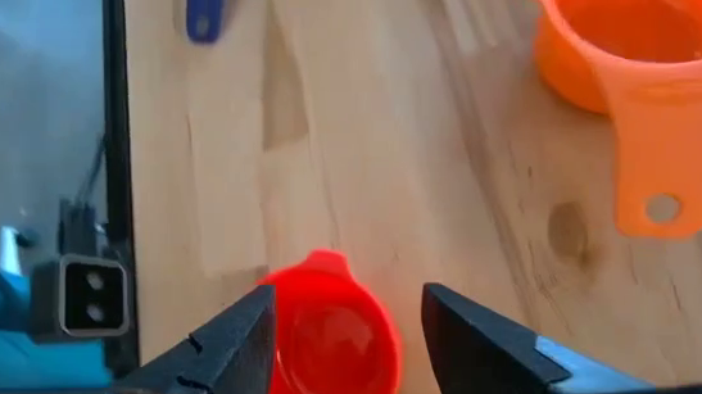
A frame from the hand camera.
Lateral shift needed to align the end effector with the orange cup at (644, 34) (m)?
right 0.151 m
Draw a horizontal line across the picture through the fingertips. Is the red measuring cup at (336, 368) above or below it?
below
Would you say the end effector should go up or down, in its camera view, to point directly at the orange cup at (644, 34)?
up
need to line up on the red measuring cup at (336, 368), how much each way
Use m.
left 0.001 m, down 0.081 m
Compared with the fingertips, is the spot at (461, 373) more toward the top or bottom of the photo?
bottom
